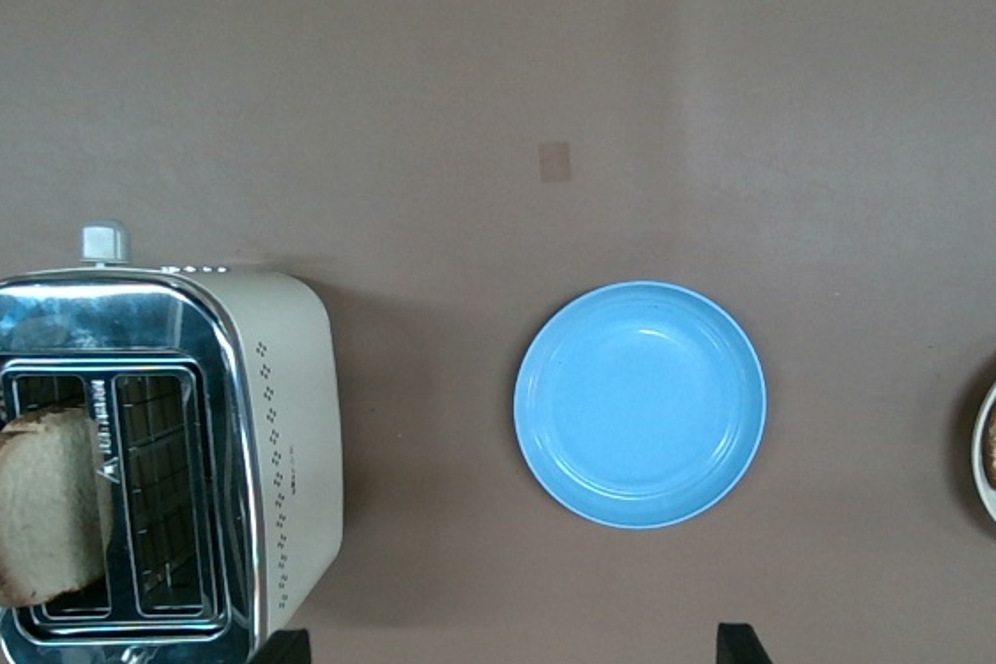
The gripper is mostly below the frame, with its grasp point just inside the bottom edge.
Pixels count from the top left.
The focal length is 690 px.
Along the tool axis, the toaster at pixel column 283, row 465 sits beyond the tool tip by 0.254 m.
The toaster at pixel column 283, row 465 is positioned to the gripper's left.
